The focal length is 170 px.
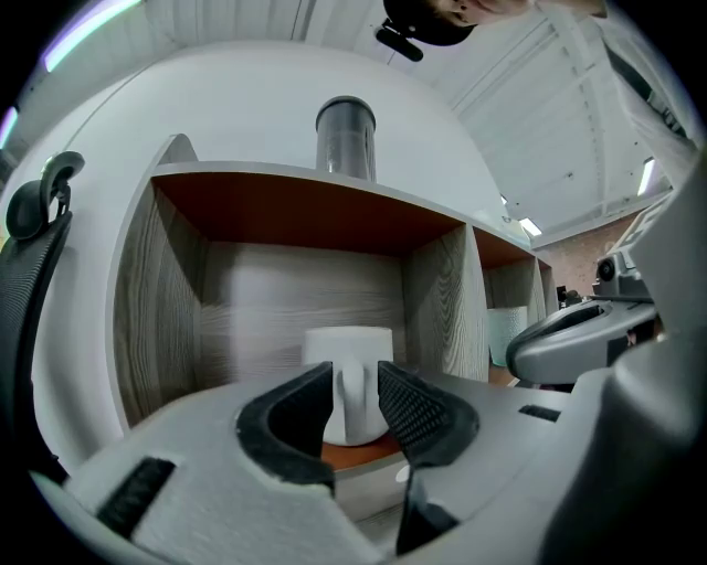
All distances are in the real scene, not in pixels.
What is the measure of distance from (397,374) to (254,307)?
0.182 m

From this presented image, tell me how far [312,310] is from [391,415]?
0.521ft

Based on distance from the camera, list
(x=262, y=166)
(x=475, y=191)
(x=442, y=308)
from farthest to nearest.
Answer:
1. (x=475, y=191)
2. (x=442, y=308)
3. (x=262, y=166)

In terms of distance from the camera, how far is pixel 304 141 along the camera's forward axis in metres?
0.261

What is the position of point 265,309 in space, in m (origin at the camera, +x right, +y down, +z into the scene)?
(-0.112, 0.035, 0.195)

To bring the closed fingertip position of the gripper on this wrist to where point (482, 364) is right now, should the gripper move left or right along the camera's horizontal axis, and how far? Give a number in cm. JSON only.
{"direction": "right", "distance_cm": 12.5}

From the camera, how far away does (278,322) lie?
19.8 cm

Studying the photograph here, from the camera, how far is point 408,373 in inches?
3.47

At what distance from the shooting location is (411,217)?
0.158 metres

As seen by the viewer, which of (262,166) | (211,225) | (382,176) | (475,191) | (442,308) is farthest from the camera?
(475,191)

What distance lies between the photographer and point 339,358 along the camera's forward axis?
0.122 m

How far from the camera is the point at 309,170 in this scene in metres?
0.106

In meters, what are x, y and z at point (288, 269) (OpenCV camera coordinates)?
(-0.088, -0.016, 0.214)

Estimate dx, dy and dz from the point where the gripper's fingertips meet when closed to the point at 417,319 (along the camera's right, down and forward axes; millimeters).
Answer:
(86, 4, 132)

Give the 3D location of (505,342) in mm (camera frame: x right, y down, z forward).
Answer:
(253, 102, 215)

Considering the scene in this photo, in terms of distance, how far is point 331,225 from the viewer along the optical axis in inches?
6.79

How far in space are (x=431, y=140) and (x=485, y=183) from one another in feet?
1.017

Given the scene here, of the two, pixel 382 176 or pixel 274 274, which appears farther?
pixel 382 176

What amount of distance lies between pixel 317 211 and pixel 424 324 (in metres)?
0.202

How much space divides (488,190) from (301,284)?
0.796m

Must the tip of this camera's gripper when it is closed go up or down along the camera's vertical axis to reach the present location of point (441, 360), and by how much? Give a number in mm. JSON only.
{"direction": "down", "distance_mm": 50}

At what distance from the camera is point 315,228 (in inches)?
7.04

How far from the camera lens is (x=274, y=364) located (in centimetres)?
18.6

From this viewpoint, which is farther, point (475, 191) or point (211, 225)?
point (475, 191)

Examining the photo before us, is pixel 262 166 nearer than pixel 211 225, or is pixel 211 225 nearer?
pixel 262 166

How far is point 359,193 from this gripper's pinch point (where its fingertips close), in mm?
124

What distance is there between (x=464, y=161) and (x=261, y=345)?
84.2 cm
